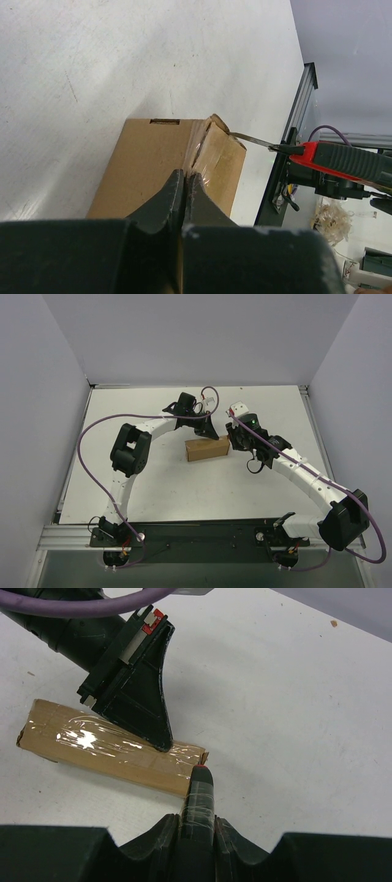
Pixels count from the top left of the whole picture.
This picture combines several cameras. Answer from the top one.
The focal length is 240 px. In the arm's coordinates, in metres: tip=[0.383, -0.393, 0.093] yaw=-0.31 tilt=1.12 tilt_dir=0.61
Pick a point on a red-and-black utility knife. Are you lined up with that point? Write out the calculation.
Red-and-black utility knife: pixel (340, 158)
Where the gripper would land if it went straight down: (165, 173)
Gap right in the picture ≈ 0.055 m
Gap up in the picture ≈ 0.013 m
Picture right, in the arm's axes = (cos(yaw), sin(yaw)) = (cos(-0.31), sin(-0.31)) = (0.952, -0.305)
Picture up, in the arm's axes = (-sin(yaw), cos(yaw)) = (0.305, 0.952)
Move = gap right * picture right + gap up * picture up = 0.055 * (0.952, -0.305) + 0.013 * (0.305, 0.952) = (0.056, -0.004) m
Goal = tip + move = (0.383, -0.393) + (0.056, -0.004) = (0.439, -0.397) m
Distance to move = sqrt(0.056^2 + (-0.004)^2) = 0.056 m
Lined up (within 0.02 m)? 0.056 >= 0.02, so no
